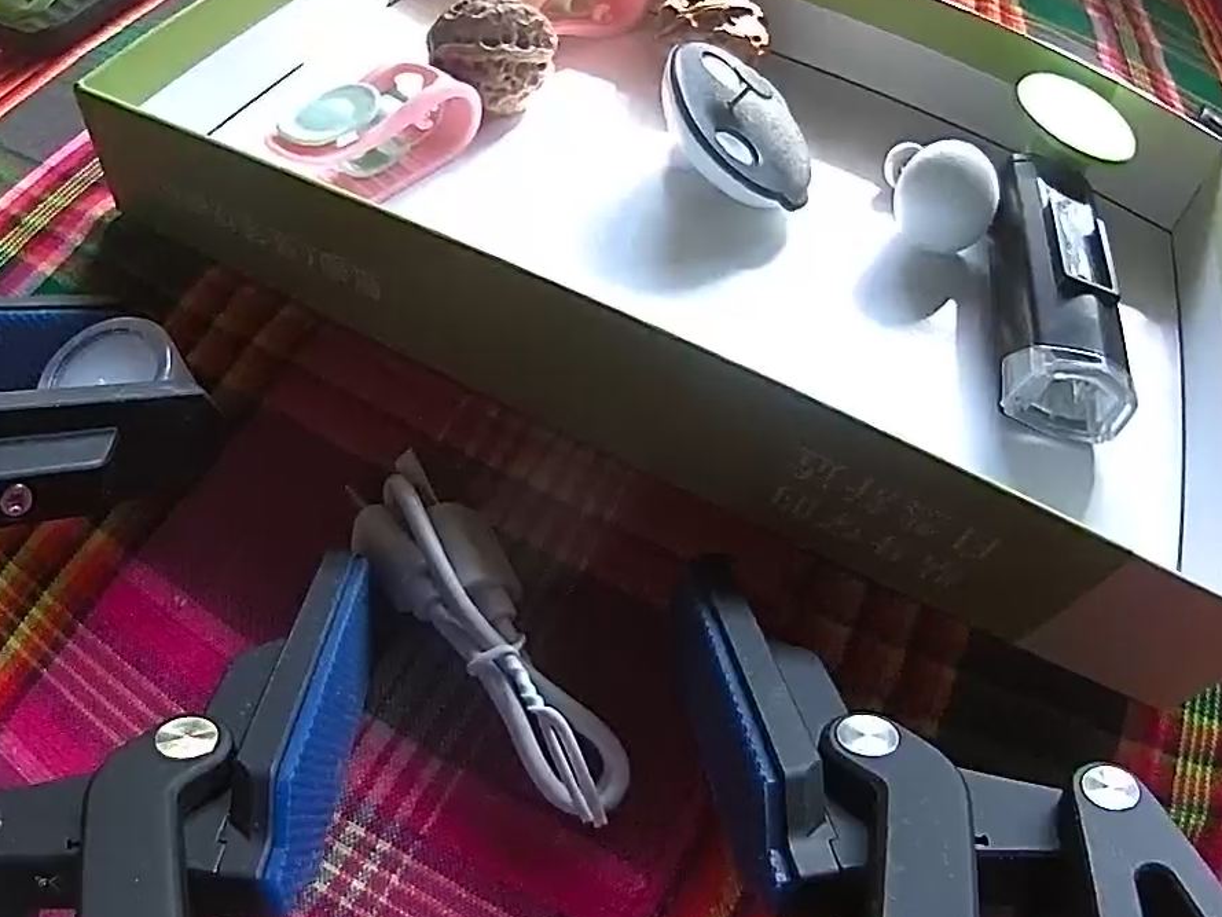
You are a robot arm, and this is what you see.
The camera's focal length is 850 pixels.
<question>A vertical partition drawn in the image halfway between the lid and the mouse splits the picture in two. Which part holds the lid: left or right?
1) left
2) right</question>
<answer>1)</answer>
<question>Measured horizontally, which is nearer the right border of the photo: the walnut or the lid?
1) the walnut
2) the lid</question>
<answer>1)</answer>
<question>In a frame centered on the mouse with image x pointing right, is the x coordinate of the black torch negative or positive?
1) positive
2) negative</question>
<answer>1)</answer>
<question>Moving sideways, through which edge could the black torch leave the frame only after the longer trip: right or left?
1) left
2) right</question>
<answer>1)</answer>
